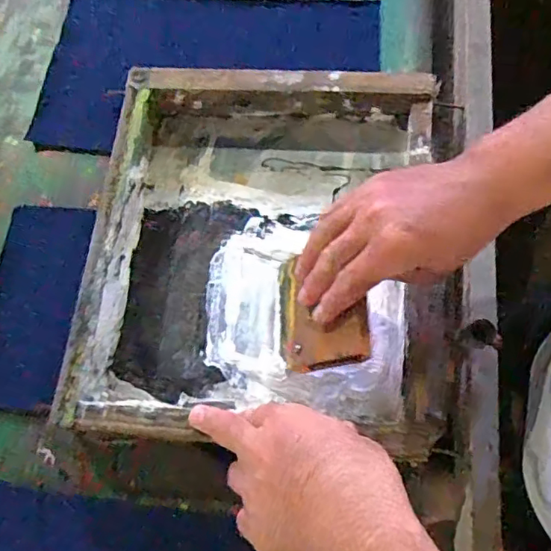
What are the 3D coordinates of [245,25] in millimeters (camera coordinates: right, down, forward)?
(-34, -280, 627)

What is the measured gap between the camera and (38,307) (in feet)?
1.778

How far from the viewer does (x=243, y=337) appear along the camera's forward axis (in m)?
0.506

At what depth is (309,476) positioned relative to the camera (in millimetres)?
328

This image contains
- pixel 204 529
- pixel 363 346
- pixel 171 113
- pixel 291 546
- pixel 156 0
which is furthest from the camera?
pixel 156 0

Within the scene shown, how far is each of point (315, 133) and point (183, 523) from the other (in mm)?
380

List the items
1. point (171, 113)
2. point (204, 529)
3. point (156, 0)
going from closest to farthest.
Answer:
1. point (204, 529)
2. point (171, 113)
3. point (156, 0)

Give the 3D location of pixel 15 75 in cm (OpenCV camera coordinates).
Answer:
(-28.4, -21.8, 61.0)

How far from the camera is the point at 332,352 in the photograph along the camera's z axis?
422 mm

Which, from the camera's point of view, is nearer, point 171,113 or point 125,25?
point 171,113

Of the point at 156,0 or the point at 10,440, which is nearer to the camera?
the point at 10,440

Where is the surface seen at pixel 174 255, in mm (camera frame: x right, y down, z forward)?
(-97, -19, 536)

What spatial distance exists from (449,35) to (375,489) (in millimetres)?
508

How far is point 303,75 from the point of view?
53.0 cm

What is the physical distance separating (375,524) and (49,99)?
0.533 m

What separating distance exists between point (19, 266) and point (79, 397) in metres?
0.174

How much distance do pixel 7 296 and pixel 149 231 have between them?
0.510ft

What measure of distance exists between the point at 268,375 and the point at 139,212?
20.5 centimetres

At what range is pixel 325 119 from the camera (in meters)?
0.558

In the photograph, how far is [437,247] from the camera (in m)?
0.386

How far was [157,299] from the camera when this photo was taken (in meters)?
0.525

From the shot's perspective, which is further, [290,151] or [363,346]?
[290,151]

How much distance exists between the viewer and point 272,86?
1.745 ft
